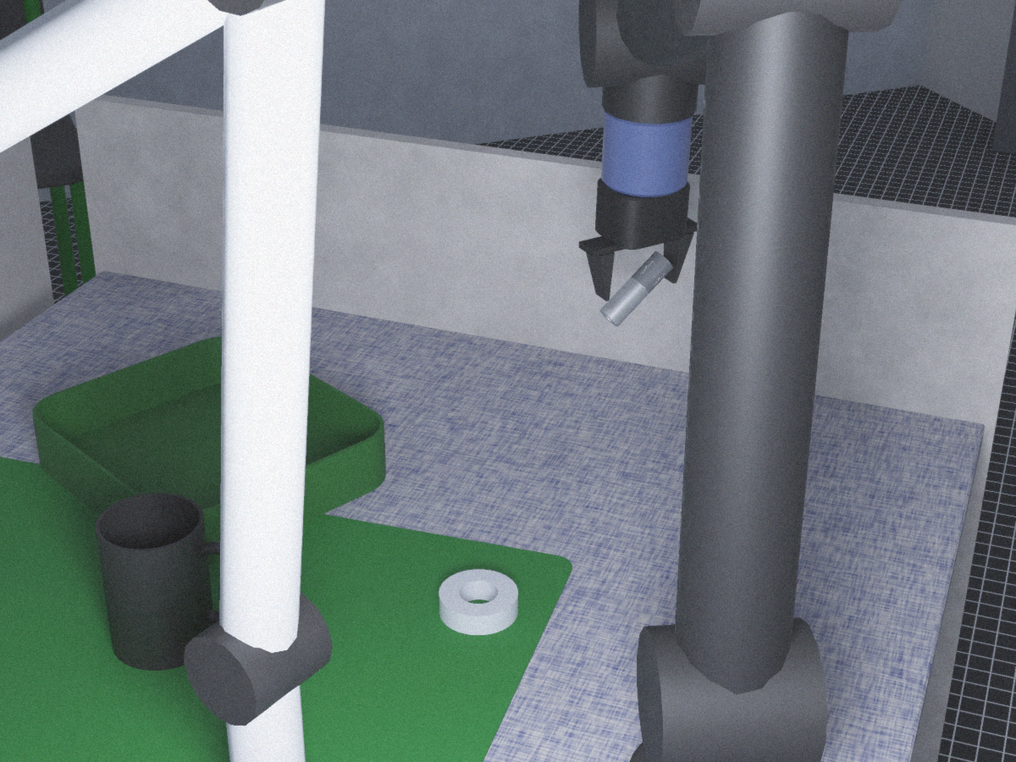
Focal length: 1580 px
The camera is separated from the mug at pixel (x=155, y=579) by 1.20 metres.
Relative to the battery at pixel (x=636, y=289), the point at (x=321, y=227) is further back by 0.43 metres.
In this image, the depth of the point at (x=433, y=100) is roughly 3.97 metres.
The distance from the camera to the point at (x=218, y=701) is 0.99 metres.
